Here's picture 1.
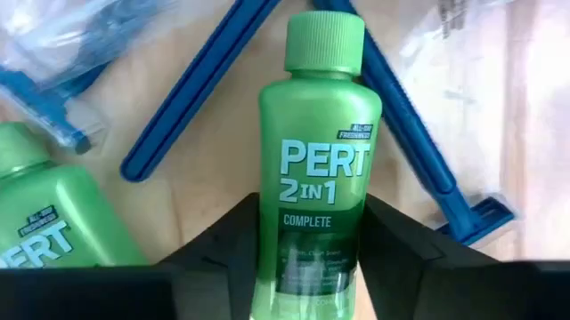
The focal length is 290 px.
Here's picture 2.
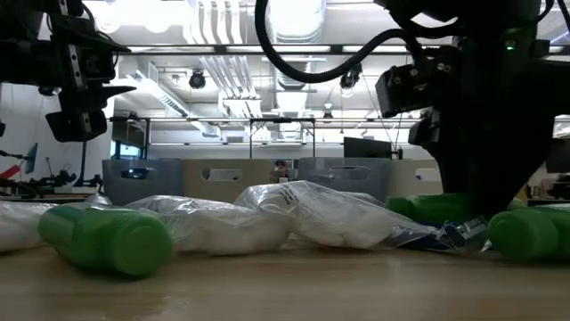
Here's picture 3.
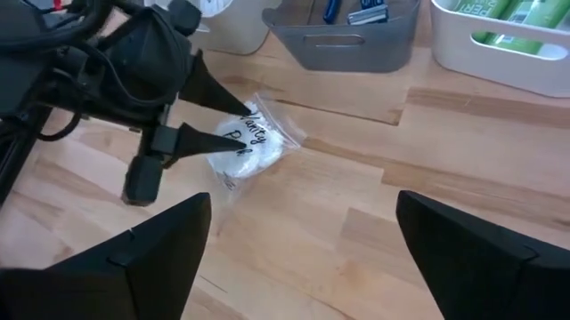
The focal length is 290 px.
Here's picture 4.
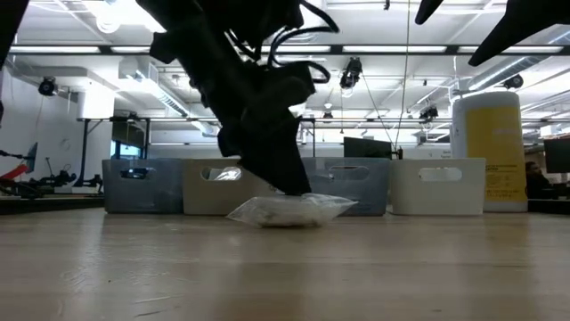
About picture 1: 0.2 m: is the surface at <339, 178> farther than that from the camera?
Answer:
no
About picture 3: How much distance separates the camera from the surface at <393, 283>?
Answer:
I'd say 0.242 m.
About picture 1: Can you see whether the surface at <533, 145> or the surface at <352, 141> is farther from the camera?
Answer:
The surface at <533, 145>, by depth.
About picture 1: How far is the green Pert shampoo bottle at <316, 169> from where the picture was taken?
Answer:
That's 0.079 m.
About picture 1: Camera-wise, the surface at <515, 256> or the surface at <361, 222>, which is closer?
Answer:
The surface at <361, 222>, I think.
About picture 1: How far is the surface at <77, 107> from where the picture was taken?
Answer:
Depth: 0.102 m.
